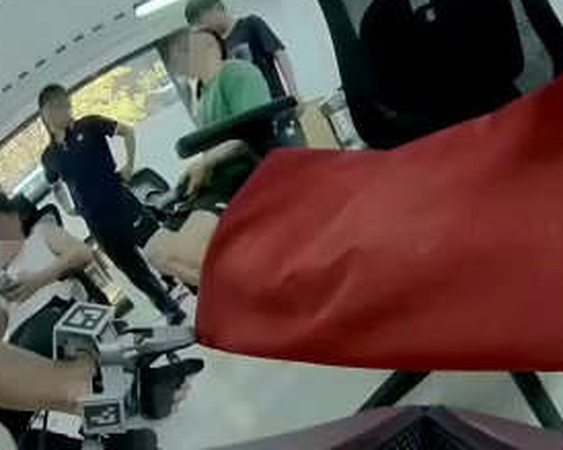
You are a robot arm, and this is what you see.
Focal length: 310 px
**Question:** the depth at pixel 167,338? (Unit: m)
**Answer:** Somewhere near 0.437 m.

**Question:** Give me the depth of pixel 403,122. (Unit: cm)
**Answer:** About 58.2 cm from the camera.

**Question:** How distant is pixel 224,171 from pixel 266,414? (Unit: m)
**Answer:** I get 0.822 m.

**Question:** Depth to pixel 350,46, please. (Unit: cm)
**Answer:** 62.3 cm from the camera.

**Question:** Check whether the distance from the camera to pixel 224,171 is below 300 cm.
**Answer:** Yes

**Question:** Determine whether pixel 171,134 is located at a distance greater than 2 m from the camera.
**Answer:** Yes

